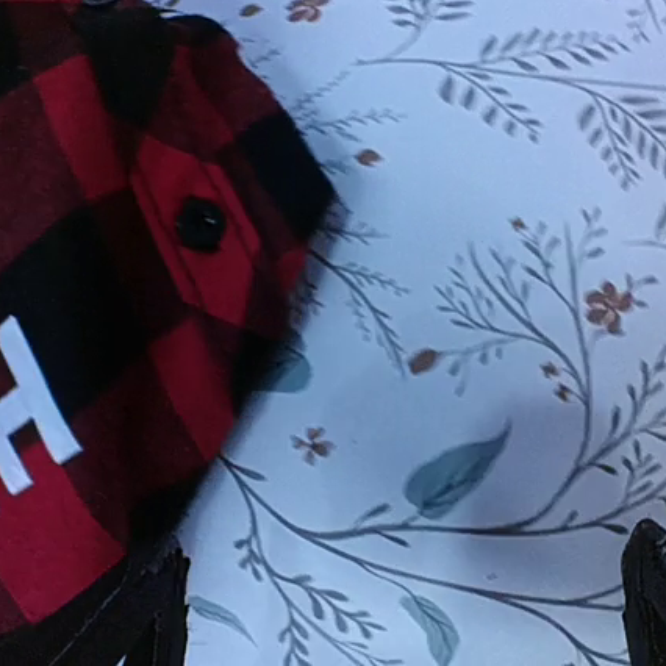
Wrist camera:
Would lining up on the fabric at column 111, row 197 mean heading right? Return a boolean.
false
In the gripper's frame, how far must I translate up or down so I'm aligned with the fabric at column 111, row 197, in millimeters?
up 59
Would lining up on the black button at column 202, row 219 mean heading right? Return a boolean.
false
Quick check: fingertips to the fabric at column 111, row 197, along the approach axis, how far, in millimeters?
48
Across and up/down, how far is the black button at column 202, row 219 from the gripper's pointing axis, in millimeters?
left 50, up 49
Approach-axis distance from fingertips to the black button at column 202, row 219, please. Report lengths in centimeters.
5.9
